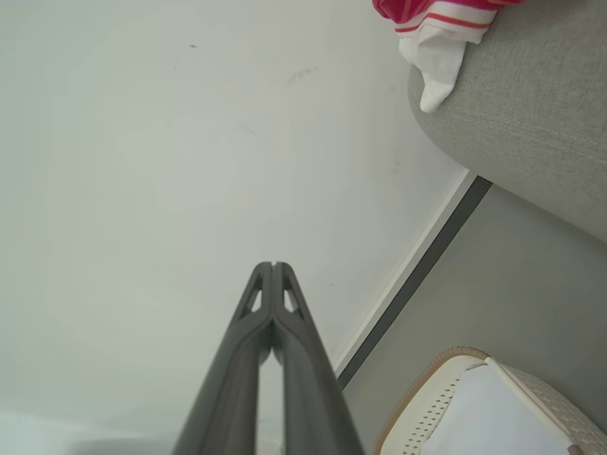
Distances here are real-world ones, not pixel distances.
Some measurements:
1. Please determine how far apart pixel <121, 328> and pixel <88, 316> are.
7.5 cm
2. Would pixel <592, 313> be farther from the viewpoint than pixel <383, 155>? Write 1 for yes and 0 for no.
0
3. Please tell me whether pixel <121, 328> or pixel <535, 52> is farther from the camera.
pixel <121, 328>
